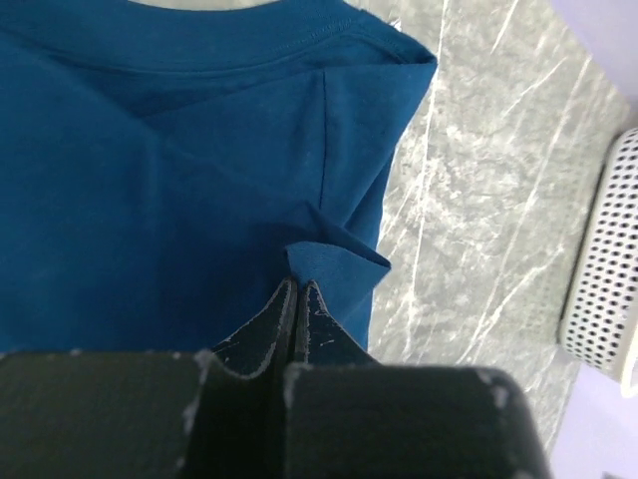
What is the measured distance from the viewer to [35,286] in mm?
136

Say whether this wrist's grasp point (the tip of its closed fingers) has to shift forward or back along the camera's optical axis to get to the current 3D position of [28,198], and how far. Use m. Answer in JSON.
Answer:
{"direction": "back", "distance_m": 0.021}

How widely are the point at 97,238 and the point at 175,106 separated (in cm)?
5.9

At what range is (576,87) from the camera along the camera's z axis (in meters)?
0.381

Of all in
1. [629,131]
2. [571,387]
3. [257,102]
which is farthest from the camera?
[571,387]

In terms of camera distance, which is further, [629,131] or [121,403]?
[629,131]

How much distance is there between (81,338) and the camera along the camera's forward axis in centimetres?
15.1

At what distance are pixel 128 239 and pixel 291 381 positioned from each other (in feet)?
0.458

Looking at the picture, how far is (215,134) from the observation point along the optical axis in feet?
0.544

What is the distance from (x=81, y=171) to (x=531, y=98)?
347 millimetres

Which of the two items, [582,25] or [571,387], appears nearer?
[582,25]

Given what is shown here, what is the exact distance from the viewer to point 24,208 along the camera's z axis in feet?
0.420

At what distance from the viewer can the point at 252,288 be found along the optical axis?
19.0cm

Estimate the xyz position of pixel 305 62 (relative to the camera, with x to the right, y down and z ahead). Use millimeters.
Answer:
(-6, -84, 181)

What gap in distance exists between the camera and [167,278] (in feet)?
0.549

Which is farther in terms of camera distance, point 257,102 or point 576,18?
point 576,18

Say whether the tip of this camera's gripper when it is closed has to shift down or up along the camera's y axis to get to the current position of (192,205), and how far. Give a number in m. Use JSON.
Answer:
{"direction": "up", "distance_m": 0.033}

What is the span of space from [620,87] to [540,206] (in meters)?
0.190

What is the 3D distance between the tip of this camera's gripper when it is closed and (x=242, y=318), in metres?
0.054

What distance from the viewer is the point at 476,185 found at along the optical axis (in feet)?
1.020

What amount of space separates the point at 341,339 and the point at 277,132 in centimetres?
12.0

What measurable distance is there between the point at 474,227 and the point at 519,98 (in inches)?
4.45

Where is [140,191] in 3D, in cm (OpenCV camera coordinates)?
(-6.8, -2.0, 14.9)

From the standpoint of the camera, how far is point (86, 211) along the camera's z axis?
0.139m

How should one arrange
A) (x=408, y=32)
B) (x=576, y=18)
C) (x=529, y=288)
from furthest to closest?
1. (x=529, y=288)
2. (x=576, y=18)
3. (x=408, y=32)

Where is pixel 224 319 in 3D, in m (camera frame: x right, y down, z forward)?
(-0.044, 0.037, 0.187)

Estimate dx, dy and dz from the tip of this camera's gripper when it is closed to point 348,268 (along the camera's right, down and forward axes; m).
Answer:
(0.021, -0.005, 0.039)
